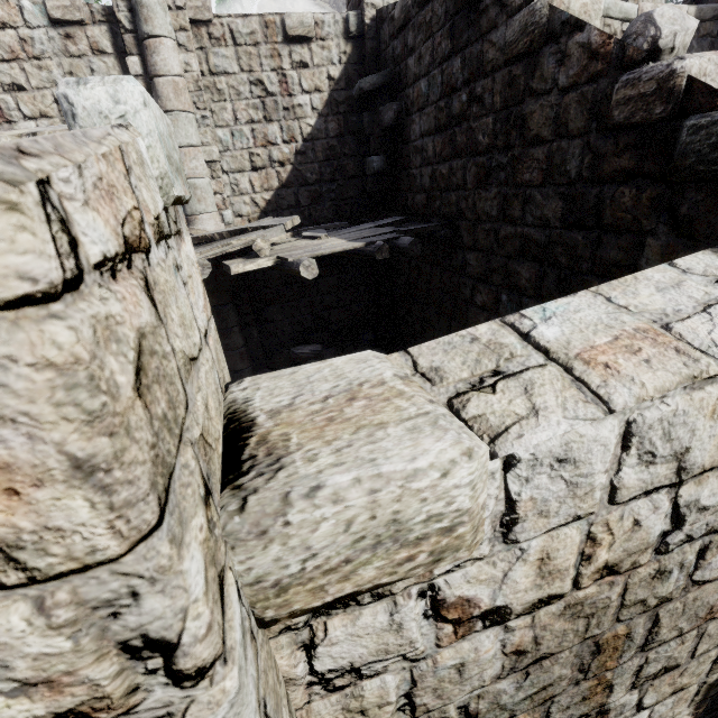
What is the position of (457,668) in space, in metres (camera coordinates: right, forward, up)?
(0.42, 1.54, -1.33)

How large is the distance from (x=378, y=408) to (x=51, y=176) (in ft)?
3.09

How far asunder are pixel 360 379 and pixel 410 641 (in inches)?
39.7

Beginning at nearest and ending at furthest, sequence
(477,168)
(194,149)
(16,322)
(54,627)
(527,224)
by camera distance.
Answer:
(16,322), (54,627), (527,224), (477,168), (194,149)

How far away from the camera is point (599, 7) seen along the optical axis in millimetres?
4086

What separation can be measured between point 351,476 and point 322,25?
10509 mm

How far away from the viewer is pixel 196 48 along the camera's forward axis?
759 centimetres

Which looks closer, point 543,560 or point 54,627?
point 54,627

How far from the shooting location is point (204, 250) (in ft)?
17.2

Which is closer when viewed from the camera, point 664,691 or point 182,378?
point 182,378

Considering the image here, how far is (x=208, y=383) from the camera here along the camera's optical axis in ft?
3.66

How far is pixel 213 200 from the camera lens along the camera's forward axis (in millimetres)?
8352

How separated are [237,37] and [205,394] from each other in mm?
9889

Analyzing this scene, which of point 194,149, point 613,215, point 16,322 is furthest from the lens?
point 194,149

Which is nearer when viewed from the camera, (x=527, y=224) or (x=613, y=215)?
(x=613, y=215)

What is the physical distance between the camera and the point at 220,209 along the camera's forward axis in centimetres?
856

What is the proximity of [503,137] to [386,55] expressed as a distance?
477cm

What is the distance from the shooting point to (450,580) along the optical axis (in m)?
1.28

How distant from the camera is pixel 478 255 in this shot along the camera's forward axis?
600 cm

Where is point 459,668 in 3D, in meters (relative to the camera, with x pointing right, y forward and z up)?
(0.43, 1.55, -1.33)

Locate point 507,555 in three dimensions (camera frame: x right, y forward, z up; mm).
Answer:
(548, 1322, -725)

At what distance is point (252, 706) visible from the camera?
758 millimetres

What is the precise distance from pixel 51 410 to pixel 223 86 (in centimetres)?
1007
